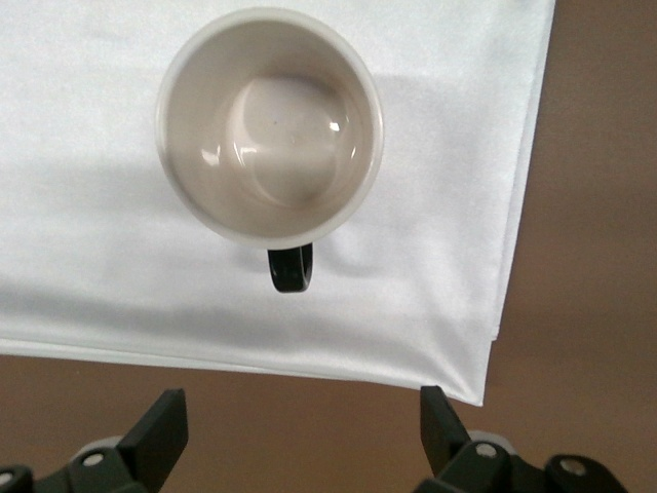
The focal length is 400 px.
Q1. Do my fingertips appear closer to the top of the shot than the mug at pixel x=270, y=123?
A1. No

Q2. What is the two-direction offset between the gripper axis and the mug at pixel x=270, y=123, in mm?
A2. Left: 24 millimeters and up: 124 millimeters

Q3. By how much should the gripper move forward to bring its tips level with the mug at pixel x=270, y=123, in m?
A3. ~0.087 meters

